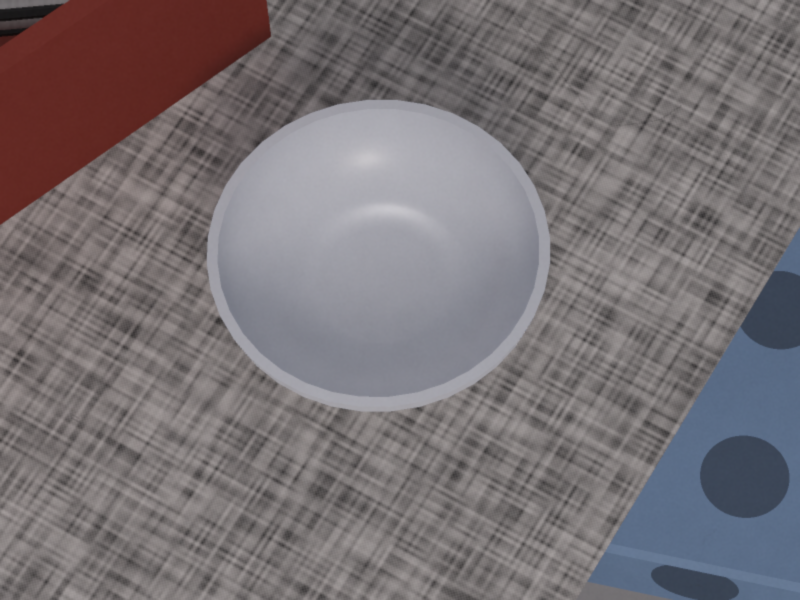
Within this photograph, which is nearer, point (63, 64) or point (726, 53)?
point (63, 64)

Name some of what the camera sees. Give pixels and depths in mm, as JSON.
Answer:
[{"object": "bowl", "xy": [378, 255], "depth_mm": 970}]

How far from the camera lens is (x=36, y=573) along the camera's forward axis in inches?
36.80

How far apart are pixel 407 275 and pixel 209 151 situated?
2.88 inches

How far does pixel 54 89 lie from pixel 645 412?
0.622 ft

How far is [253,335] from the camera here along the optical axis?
947 millimetres

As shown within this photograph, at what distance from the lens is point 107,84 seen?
96.2 cm

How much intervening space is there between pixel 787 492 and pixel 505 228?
4.35 inches

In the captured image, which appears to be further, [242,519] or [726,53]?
[726,53]

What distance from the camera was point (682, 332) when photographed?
37.82 inches

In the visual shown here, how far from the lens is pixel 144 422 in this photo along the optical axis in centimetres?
95.4

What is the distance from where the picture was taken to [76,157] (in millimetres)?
983

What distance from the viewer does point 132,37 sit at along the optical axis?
95.2cm

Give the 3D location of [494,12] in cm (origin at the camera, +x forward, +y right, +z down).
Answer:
(100.8, 2.8, -8.6)

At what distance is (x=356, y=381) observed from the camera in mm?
950

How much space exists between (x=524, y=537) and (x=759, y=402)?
0.078 metres

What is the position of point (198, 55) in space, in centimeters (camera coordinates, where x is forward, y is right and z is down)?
(98.6, -5.9, -7.2)
